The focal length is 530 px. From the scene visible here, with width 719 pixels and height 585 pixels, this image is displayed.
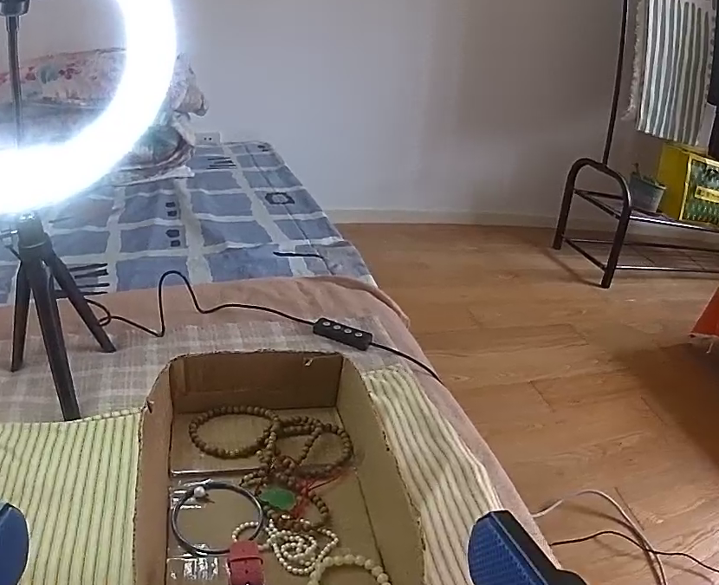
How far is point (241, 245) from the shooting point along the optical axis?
0.885 meters

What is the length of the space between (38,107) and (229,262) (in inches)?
25.39

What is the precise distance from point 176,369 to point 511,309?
120.6 cm

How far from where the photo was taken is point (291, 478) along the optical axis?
40.3 centimetres

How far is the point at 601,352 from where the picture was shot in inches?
52.77

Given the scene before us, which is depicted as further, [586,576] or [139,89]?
[586,576]

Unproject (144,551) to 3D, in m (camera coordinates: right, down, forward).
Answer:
(-0.128, 0.160, 0.281)

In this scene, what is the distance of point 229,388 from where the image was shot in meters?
0.465

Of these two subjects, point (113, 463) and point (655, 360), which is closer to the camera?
point (113, 463)

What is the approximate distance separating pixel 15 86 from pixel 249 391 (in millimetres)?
338

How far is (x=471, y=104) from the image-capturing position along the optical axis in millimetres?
1876

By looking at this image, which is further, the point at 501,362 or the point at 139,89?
the point at 501,362

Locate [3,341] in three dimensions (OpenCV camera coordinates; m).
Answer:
(-0.420, 0.051, 0.532)

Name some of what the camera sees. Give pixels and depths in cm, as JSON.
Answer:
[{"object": "red watch", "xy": [248, 582], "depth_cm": 26.2}]

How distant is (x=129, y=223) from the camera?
3.116 ft

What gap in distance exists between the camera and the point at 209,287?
0.700 metres

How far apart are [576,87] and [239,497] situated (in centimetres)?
210.5

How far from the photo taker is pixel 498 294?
1.564 metres
